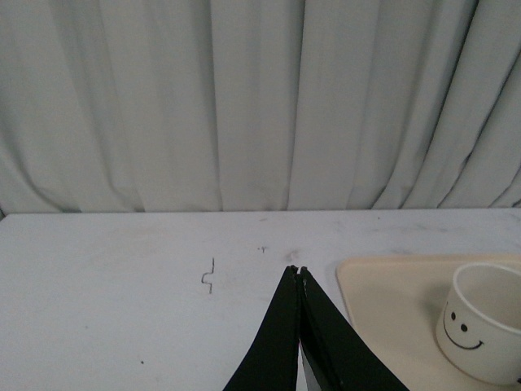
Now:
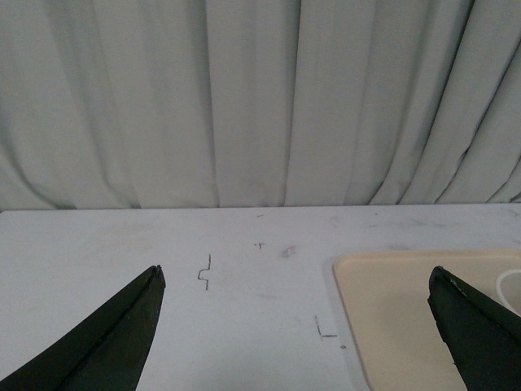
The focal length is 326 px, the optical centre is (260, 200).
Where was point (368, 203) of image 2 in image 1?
[371, 207]
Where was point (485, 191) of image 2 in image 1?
[488, 196]
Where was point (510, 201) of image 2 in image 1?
[512, 206]
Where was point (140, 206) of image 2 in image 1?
[144, 210]
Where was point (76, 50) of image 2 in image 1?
[83, 56]
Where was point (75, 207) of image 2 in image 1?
[80, 210]
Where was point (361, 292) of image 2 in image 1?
[364, 297]
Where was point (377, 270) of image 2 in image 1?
[380, 275]
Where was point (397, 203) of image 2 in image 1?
[400, 207]
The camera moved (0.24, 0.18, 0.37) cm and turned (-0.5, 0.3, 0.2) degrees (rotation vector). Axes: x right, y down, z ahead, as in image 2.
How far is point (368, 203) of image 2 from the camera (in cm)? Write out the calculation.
Same point in image 1: (371, 207)
Lens distortion: small
Without the rotation = (371, 207) rotated by (0.5, -0.3, -0.2) degrees = (369, 204)
Shift in x = 369 − 368 = 1 px, too small to triangulate
Depth by eye ≈ 61.5 cm
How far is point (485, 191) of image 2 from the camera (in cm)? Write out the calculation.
Same point in image 1: (488, 196)
Lens distortion: small
Without the rotation = (488, 196) rotated by (0.5, -0.3, -0.2) degrees = (485, 192)
Shift in y = 192 − 191 = 1 px, too small to triangulate
Depth by eye ≈ 59.9 cm
